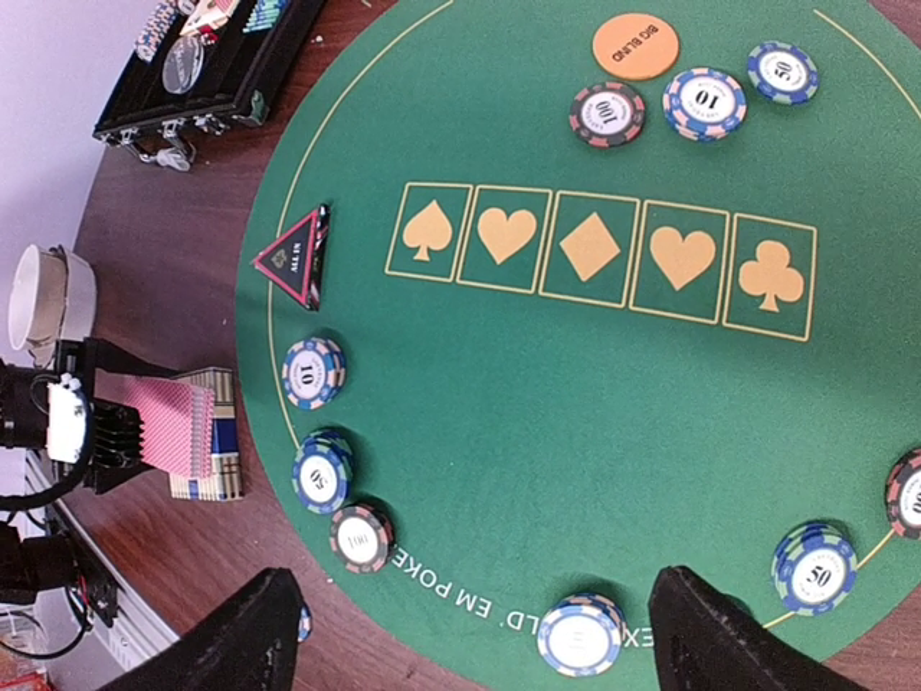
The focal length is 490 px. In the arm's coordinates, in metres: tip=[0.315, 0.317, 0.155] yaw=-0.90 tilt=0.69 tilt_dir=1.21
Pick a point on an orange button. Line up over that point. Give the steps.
Orange button: at (638, 46)
Where the gripper would land: (591, 499)
Gap right in the picture ≈ 0.050 m
Gap up in the picture ≈ 0.237 m
Picture right, in the arm's axes = (cos(yaw), sin(yaw)) = (cos(-0.90), sin(-0.90)) = (0.622, -0.783)
Picture up, in the arm's axes = (-sin(yaw), cos(yaw)) = (0.783, 0.622)
Move = gap right × picture right + gap up × picture up = 0.050 × (0.622, -0.783) + 0.237 × (0.783, 0.622) = (0.217, 0.108) m
Target = tip + move = (0.315, 0.317) + (0.217, 0.108) = (0.532, 0.425) m
Length of the move = √(0.217² + 0.108²) = 0.242 m
Lined up already (within 0.02 m)? 0.242 ≥ 0.02, so no
